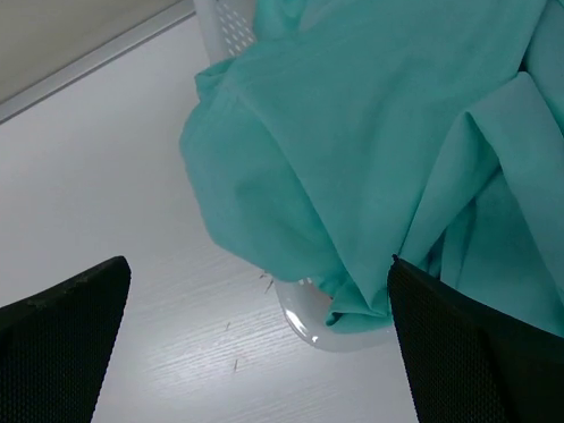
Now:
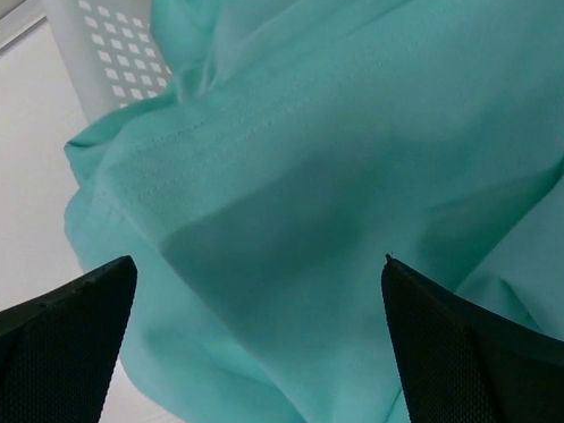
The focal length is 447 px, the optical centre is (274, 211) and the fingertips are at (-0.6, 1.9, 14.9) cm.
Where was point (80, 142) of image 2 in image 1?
[205, 73]
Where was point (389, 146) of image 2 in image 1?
[408, 61]
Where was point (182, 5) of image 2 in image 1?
[279, 4]
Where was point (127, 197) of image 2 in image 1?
[245, 84]
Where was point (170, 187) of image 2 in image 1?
[273, 80]
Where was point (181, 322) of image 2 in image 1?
[261, 178]
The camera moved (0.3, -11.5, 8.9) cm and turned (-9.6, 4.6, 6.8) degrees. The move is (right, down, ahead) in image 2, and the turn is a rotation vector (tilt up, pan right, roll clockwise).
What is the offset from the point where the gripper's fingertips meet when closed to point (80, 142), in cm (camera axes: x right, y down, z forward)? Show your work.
Same point in image 1: (205, 73)
Lens distortion: small
Corrected for the turn = (205, 73) rotated by (9.6, -4.6, -6.8) degrees = (140, -5)
Shift in y = -5 - 142 = -147 px
Pixels from centre = -5 - 211 = -216 px
Depth = (focal length * move down - pixels from centre * move ahead) / shift = (447 * (-11.5) - (-216) * 8.9) / (-147) = (-5140.5 - (-1922.4)) / (-147) = -3218.1 / (-147) = 21.9 cm
Right of the camera = (x - centre x) * depth / focal length = (80 - 274) * 21.9 / 447 = -9.5 cm
Down from the camera = (y - centre y) * depth / focal length = (142 - 211) * 21.9 / 447 = -3.4 cm
Offset = (right, down, depth) - fingertips = (-9.5, -3.4, 21.9) - (-0.6, 1.9, 14.9) = (-8.9, -5.3, 7.0) cm
Is that point where the fingertips would close? no
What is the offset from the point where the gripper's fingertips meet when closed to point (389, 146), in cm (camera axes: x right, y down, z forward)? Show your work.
Same point in image 1: (408, 61)
Lens distortion: small
Corrected for the turn = (408, 61) rotated by (9.6, -4.6, -6.8) degrees = (354, -38)
Shift in y = -38 - 146 = -184 px
Pixels from centre = -38 - 211 = -249 px
Depth = (focal length * move down - pixels from centre * move ahead) / shift = (447 * (-11.5) - (-249) * 8.9) / (-184) = (-5140.5 - (-2216.1)) / (-184) = -2924.4 / (-184) = 15.9 cm
Right of the camera = (x - centre x) * depth / focal length = (389 - 274) * 15.9 / 447 = 4.1 cm
Down from the camera = (y - centre y) * depth / focal length = (146 - 211) * 15.9 / 447 = -2.3 cm
Offset = (right, down, depth) - fingertips = (4.1, -2.3, 15.9) - (-0.6, 1.9, 14.9) = (4.7, -4.2, 1.0) cm
Is that point where the fingertips would close? no
